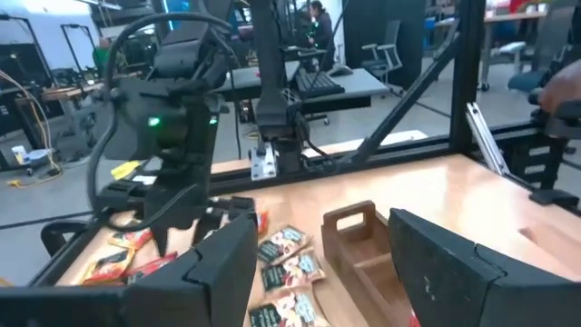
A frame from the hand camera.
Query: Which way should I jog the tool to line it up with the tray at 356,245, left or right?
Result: Right for the tray at 356,245.
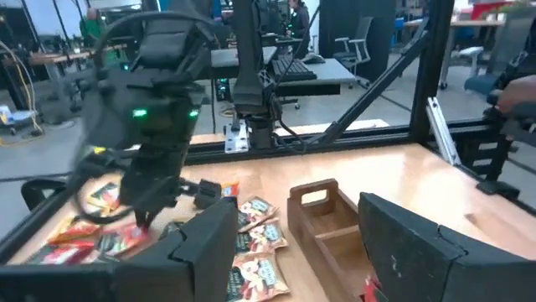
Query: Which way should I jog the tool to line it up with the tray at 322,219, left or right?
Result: Right for the tray at 322,219.
